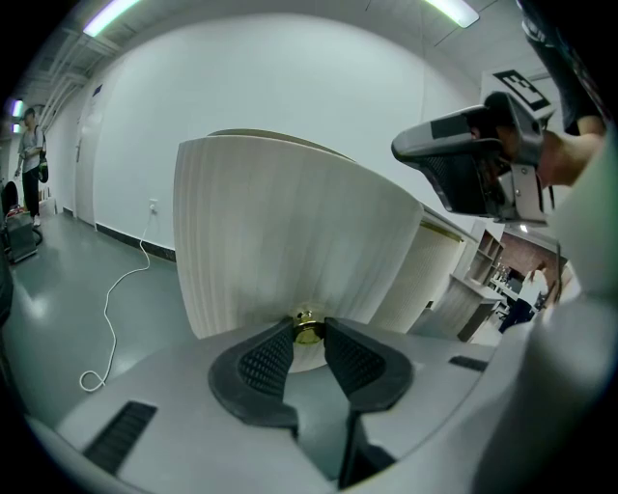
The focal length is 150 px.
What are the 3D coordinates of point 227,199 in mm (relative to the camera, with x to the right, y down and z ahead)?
(-55, -32, 88)

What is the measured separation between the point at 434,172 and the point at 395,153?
50mm

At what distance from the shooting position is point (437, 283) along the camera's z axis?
1.865 ft

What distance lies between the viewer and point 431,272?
543 millimetres

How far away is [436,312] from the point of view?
3.820 ft

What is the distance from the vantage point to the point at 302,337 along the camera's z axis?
100mm

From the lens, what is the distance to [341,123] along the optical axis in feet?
2.27

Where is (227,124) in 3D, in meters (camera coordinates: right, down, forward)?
(-0.486, -0.729, 0.649)

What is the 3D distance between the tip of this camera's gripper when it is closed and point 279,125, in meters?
0.96

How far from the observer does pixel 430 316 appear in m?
1.11

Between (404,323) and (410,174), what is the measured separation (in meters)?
0.94

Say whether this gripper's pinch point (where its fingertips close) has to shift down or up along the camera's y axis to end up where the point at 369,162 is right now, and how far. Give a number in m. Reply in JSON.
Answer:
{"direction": "up", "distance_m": 0.569}

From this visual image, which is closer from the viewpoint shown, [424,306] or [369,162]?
[424,306]

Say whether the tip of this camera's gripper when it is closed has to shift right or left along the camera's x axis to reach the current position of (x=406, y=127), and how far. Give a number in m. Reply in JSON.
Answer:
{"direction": "right", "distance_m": 0.636}

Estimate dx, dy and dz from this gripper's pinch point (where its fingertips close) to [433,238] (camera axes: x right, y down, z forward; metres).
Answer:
(0.523, -0.088, 0.403)

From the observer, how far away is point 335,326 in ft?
0.31

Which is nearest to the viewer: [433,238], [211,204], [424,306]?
[211,204]

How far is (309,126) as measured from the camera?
2.278 feet

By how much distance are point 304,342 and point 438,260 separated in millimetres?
711

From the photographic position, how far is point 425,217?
15.88 inches

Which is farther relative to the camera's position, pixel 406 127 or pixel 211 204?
pixel 406 127

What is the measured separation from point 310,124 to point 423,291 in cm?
106.9

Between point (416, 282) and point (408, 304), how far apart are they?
0.401 feet

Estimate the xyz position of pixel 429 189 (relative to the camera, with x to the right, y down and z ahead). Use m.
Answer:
(0.878, -0.420, 0.848)

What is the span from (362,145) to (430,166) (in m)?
0.84

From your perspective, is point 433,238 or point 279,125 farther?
point 279,125

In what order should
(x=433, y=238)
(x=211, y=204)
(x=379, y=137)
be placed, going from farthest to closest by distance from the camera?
1. (x=379, y=137)
2. (x=433, y=238)
3. (x=211, y=204)
